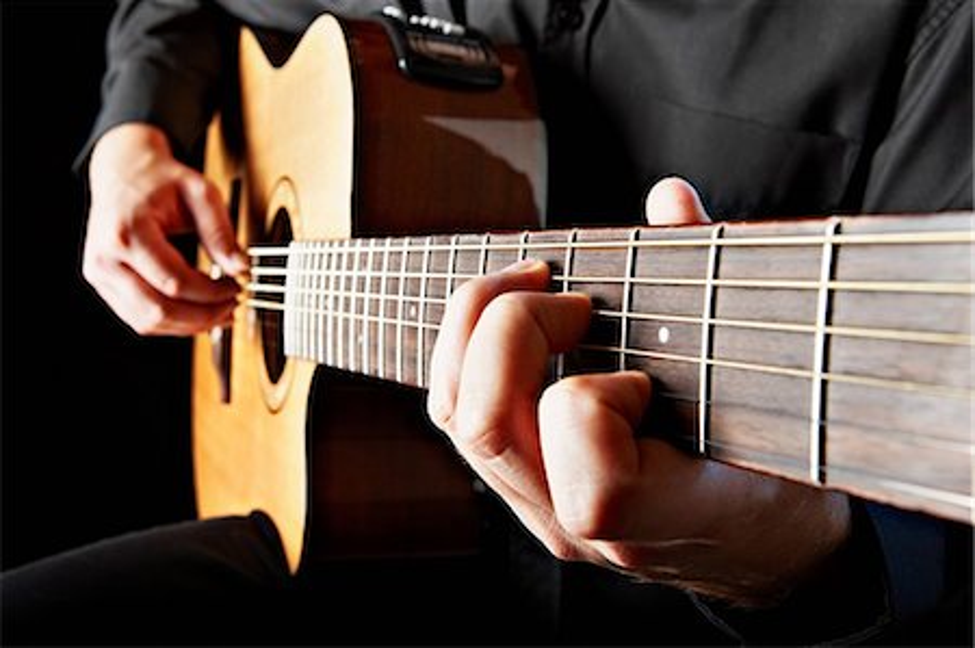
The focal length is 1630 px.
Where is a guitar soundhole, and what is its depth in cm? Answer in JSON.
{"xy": [276, 313], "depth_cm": 90.8}
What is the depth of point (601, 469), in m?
0.56
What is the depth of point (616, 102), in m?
0.86
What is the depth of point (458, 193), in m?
0.84
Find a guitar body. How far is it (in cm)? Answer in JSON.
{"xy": [328, 189], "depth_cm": 86.1}
